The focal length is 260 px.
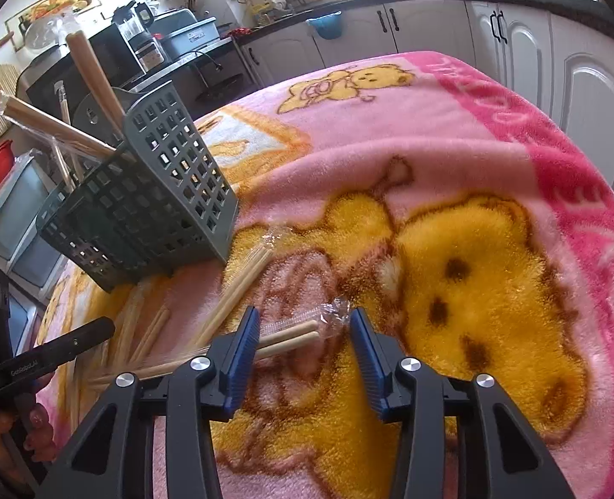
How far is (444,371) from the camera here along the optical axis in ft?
0.294

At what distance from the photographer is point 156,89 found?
4.81 inches

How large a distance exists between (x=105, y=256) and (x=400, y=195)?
24.1 centimetres

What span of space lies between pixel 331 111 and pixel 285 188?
0.486 ft

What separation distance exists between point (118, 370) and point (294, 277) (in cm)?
15.3

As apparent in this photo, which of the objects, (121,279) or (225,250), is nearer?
(225,250)

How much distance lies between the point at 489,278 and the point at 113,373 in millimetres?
257

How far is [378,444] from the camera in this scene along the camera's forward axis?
8.0 cm

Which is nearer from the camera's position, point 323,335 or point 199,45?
point 323,335

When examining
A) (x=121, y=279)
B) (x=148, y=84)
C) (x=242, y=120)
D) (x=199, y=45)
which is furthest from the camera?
(x=199, y=45)

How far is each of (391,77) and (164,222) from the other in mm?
349

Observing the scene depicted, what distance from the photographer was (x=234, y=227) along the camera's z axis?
7.85 inches

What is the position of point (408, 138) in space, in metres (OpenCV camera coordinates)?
(0.075, -0.082, 0.170)

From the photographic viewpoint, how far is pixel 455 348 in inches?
3.69

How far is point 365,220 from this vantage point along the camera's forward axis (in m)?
0.156

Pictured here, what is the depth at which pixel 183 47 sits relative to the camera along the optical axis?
0.890 metres

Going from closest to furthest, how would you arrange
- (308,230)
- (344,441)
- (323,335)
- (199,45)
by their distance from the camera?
(344,441) → (323,335) → (308,230) → (199,45)

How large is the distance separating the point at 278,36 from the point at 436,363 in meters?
1.565

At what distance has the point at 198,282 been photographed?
0.578ft

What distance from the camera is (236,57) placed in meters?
1.189

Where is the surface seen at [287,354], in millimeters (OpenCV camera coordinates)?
(-10, 52, 121)

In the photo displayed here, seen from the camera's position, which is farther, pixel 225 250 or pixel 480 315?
pixel 225 250

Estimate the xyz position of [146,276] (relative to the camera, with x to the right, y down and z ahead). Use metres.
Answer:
(-0.146, 0.024, 0.204)
